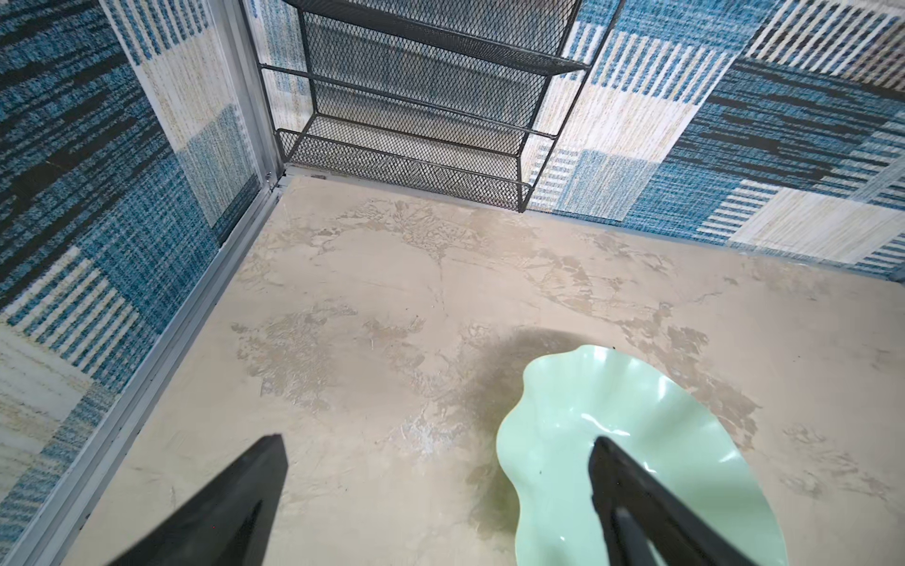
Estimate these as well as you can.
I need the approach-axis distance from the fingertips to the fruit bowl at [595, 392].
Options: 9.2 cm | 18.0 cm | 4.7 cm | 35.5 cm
18.0 cm
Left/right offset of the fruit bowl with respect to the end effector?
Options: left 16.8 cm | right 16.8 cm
right 16.8 cm
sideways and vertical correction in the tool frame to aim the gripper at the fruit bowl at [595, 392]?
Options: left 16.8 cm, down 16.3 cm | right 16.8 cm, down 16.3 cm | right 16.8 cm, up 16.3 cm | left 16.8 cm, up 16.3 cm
right 16.8 cm, down 16.3 cm
